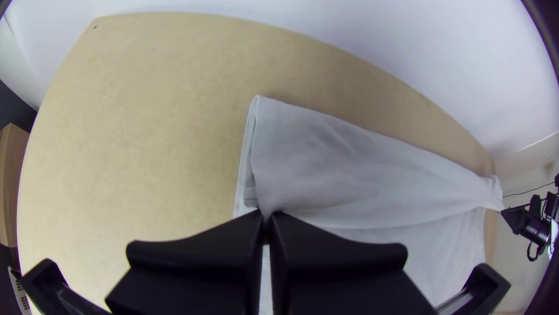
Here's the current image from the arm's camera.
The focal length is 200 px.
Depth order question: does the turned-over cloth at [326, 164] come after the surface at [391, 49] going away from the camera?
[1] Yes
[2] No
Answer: [2]
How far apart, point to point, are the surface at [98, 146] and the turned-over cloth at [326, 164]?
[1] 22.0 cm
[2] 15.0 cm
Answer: [1]
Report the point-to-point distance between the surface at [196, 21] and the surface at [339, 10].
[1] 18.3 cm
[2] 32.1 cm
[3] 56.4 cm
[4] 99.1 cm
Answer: [1]
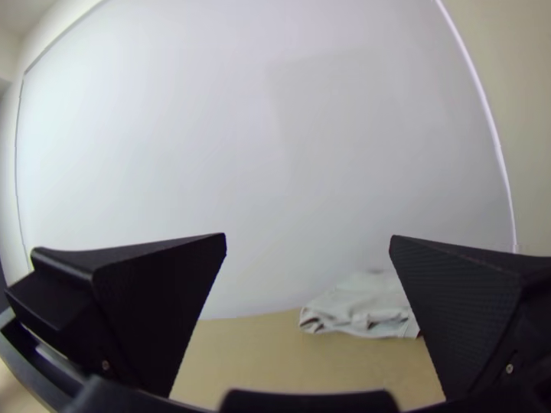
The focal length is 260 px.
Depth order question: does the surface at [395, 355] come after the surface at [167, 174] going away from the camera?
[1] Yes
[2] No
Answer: [2]
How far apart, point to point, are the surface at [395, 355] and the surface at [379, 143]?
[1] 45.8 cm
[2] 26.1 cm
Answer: [1]
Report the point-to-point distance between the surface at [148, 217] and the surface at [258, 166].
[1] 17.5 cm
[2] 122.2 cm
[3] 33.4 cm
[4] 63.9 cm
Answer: [3]
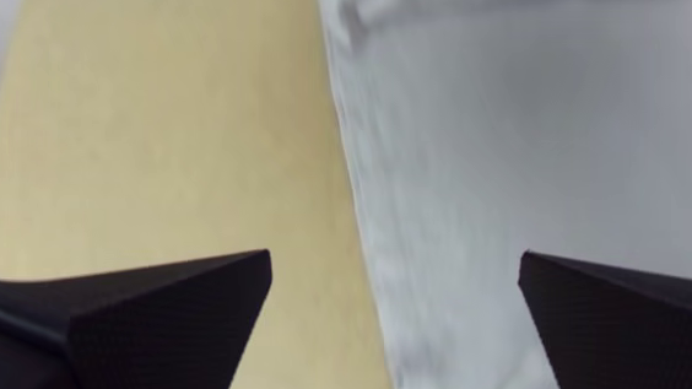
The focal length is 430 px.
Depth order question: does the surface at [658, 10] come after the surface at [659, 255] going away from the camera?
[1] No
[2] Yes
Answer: [2]
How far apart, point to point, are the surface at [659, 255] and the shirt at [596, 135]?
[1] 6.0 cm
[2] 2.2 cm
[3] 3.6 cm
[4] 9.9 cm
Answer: [4]
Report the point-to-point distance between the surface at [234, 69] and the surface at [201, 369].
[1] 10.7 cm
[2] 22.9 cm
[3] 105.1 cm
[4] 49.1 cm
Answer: [2]
